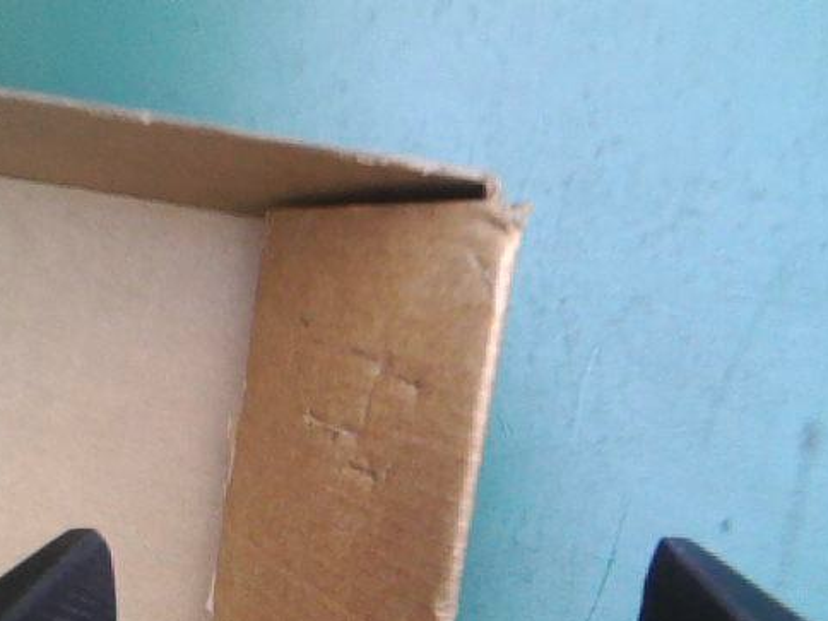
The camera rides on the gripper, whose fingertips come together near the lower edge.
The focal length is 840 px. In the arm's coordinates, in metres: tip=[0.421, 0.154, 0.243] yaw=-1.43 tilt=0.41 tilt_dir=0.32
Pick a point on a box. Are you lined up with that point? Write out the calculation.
Box: at (175, 337)
Going straight down, the gripper lands at: (393, 534)
Gap right in the image: about -0.074 m
Gap up in the image: about 0.047 m
Image right, in the arm's axes = (cos(yaw), sin(yaw)) = (cos(-1.43), sin(-1.43)) = (0.140, -0.990)
Image up, in the arm's axes = (-sin(yaw), cos(yaw)) = (0.990, 0.140)
Move = gap right * image right + gap up * image up = -0.074 * (0.140, -0.990) + 0.047 * (0.990, 0.140) = (0.036, 0.080) m
Goal = tip + move = (0.421, 0.154) + (0.036, 0.080) = (0.457, 0.234) m
Distance to move = sqrt(0.036^2 + 0.080^2) = 0.088 m
Lined up (within 0.02 m)? 0.088 >= 0.02, so no
